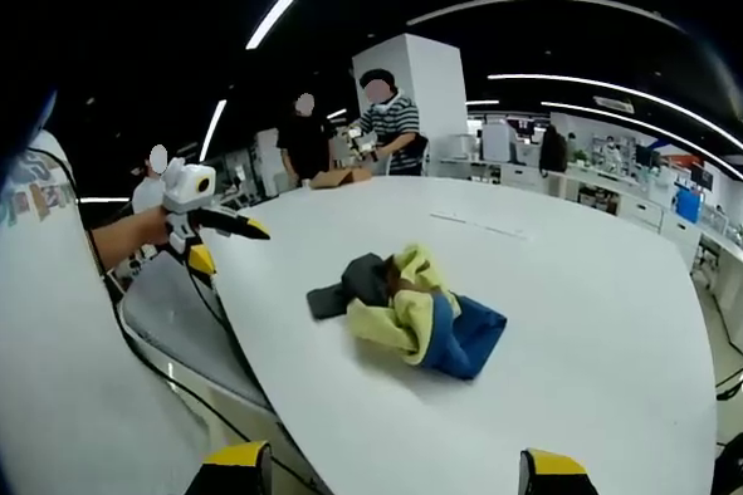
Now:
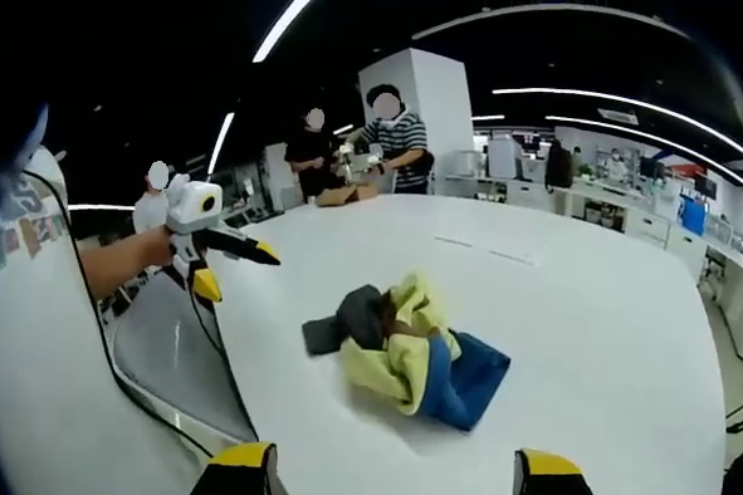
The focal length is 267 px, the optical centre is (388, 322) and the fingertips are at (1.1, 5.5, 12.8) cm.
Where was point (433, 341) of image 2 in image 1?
[436, 297]
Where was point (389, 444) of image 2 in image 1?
[394, 393]
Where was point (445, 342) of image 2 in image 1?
[447, 299]
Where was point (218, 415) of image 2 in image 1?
[226, 375]
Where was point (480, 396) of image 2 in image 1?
[480, 350]
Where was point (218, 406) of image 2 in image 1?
[225, 369]
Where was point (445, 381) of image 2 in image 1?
[448, 334]
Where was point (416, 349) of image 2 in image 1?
[421, 303]
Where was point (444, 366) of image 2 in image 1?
[446, 321]
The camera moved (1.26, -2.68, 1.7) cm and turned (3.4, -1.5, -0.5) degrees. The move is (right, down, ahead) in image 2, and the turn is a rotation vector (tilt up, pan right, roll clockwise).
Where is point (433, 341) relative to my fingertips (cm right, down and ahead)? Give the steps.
Same point in image 1: (436, 297)
Lens distortion: small
Without the rotation = (436, 297) rotated by (-3.4, 1.5, 0.5) degrees = (443, 313)
Shift in y = 313 − 341 = -28 px
Pixels from centre = 313 − 322 = -9 px
Depth = (focal length × move down − pixels from centre × move ahead) ÷ shift = (267 × (-2.68) − (-9) × 1.7) ÷ (-28) = (-715.56 − (-15.3)) ÷ (-28) = -700.26 ÷ (-28) = 25.0 cm
Right of the camera = (x − centre x) × depth ÷ focal length = (433 − 388) × 25.0 ÷ 267 = 4.2 cm
Down from the camera = (y − centre y) × depth ÷ focal length = (341 − 322) × 25.0 ÷ 267 = 1.8 cm
From the fingertips = (right, down, depth) − fingertips = (4.2, 1.8, 25.0) − (1.1, 5.5, 12.8) = (3.1, -3.7, 12.2) cm
Between the fingers? no
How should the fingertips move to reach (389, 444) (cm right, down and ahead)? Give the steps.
Same point in image 1: (394, 393)
Lens distortion: too large to triangulate
Depth ≈ 22.4 cm
Right of the camera ≈ 0.1 cm
Down from the camera ≈ 11.0 cm
From the fingertips = (right, down, depth) − fingertips = (0.1, 11.0, 22.4) − (1.1, 5.5, 12.8) = (-1.0, 5.5, 9.6) cm
Between the fingers? no
